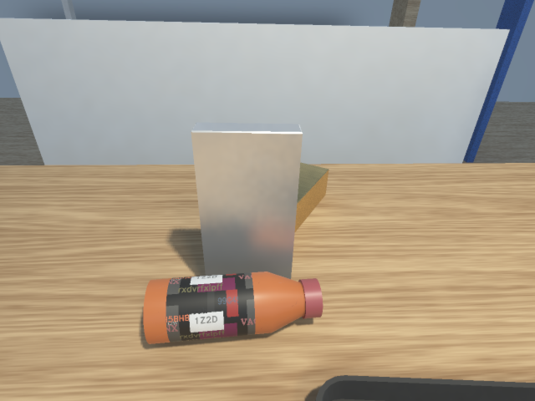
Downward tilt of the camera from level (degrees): 31
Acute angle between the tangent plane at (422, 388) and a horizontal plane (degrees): 90
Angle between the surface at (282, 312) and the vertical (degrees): 20
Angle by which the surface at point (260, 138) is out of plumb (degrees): 0
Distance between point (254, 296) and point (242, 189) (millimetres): 78
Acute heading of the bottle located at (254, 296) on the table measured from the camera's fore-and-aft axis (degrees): 82
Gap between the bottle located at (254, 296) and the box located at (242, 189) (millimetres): 11
